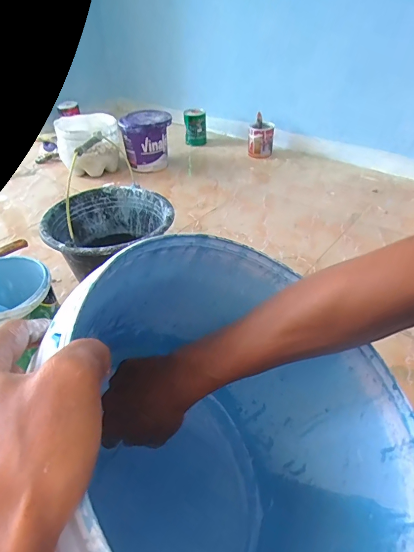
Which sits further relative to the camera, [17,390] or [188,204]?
[188,204]

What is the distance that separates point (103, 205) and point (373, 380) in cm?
80.5

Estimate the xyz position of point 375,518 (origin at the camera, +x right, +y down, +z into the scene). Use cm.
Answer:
(14.0, 20.2, 30.3)

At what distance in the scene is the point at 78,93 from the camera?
208.6 cm

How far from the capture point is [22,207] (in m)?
1.250

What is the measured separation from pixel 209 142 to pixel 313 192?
28.21 inches

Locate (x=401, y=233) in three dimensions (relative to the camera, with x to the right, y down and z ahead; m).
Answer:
(0.597, -0.131, 1.121)

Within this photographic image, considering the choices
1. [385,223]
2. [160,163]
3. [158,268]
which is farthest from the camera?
[160,163]

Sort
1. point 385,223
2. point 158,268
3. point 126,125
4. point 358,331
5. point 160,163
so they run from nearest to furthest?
point 358,331 < point 158,268 < point 385,223 < point 126,125 < point 160,163

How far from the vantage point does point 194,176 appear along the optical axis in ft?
4.975

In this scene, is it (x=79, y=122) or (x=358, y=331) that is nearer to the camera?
(x=358, y=331)

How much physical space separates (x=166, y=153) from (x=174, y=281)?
4.013ft

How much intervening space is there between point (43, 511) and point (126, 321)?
24.8cm

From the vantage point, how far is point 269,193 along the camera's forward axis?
1254 millimetres

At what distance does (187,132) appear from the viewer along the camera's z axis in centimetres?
165.9

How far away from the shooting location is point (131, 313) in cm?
36.6

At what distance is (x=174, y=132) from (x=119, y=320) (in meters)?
1.388

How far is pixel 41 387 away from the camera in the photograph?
0.491 feet

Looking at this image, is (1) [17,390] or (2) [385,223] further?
(2) [385,223]

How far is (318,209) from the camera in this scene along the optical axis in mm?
1189

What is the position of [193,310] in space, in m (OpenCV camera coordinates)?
(-0.015, 0.039, 0.412)

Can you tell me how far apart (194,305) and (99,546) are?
27.4cm

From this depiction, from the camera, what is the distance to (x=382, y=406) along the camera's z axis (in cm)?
34.5
